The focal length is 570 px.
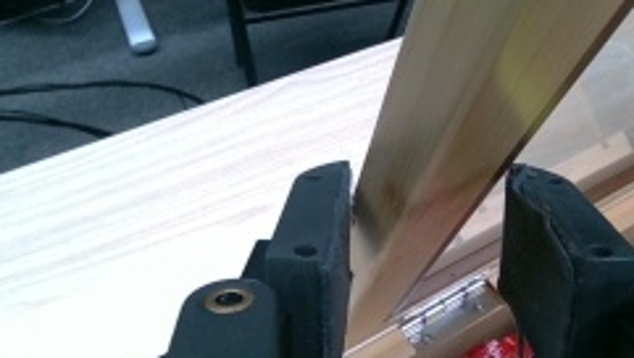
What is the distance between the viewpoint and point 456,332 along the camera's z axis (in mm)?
195

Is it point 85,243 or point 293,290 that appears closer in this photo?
point 293,290

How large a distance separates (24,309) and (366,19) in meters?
1.545

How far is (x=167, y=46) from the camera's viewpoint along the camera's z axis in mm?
1672

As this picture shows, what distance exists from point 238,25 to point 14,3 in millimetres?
1050

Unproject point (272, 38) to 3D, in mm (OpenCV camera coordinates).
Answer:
(-123, -405, 1673)

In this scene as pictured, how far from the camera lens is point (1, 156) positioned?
1381 mm

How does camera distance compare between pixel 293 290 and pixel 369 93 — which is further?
pixel 369 93

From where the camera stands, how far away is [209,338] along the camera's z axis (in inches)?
2.56

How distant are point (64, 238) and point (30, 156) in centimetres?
115.5

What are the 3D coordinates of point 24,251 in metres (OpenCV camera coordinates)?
(-0.160, 0.040, 0.335)

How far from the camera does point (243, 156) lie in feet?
1.241

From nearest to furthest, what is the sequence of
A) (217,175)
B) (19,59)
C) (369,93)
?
(217,175) < (369,93) < (19,59)

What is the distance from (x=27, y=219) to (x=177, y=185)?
0.282 feet

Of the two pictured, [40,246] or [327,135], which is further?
[327,135]

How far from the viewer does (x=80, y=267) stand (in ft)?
1.062

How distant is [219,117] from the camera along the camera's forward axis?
0.408 meters

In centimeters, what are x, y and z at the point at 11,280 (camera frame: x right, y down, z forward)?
(-16.0, 5.4, 32.1)

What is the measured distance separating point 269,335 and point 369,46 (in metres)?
1.611

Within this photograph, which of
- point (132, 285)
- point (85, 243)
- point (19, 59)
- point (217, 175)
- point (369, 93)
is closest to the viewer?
point (132, 285)

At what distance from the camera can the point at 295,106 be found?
1.348 ft

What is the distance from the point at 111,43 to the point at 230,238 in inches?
60.02

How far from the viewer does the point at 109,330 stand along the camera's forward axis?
0.293 meters
